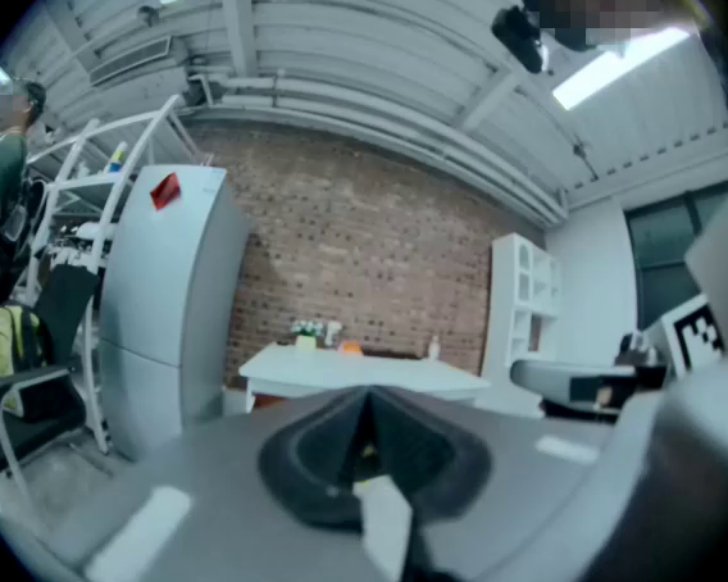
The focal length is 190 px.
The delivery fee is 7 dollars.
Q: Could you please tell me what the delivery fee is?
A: It is 7 dollars.
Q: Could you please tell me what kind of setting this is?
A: It is an indoor room with exposed ceiling pipes.
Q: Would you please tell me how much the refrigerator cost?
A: Sorry, the photo can't show that.
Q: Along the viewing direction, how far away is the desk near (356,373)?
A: About 0.85 metres.
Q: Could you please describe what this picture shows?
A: It is a wide-angle view of a room with a tall silvery refrigerator on the left, a white table in front of a brick wall, a white shelf unit on the right, and a dark gripper in the foreground.
